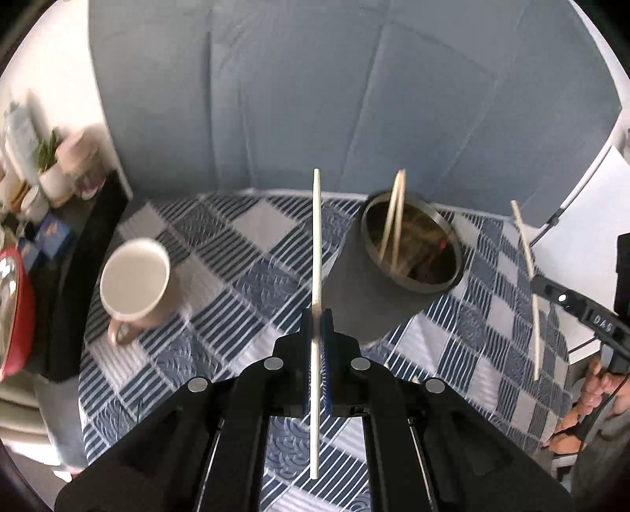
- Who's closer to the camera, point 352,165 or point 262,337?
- point 262,337
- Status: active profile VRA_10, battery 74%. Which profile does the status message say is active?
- The active profile is VRA_10.
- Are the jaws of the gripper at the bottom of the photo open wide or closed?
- The jaws are closed, pinched together around something thin.
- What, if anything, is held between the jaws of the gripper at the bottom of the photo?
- It is holding a pale, thin stick that looks like a chopstick.
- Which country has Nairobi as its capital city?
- Nairobi is the capital of Kenya.
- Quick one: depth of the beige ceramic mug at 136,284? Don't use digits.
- twenty-four centimetres
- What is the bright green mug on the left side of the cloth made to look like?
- The mug on the left isn't bright green; it is a pale off-white or beige colour.
